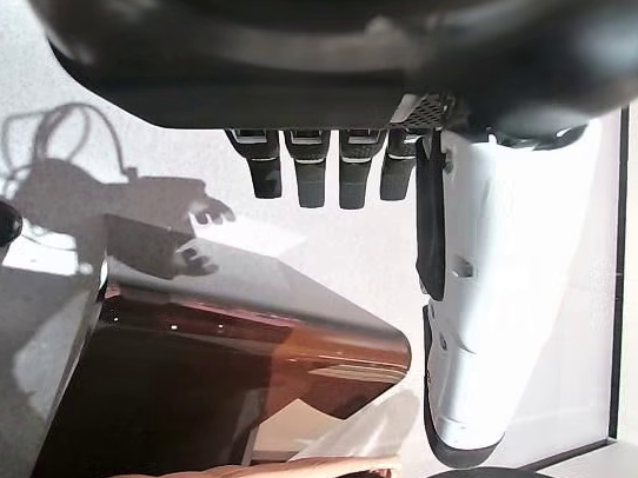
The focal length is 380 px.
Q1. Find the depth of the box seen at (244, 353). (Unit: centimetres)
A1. 28.3 cm

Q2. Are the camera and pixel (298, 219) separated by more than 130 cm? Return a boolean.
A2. false

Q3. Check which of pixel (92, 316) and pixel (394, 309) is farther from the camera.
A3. pixel (394, 309)

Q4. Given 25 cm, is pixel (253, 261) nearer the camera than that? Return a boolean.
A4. false

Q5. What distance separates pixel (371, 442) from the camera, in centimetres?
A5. 82.2 cm

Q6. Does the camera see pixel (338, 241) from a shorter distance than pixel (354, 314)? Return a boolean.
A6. false

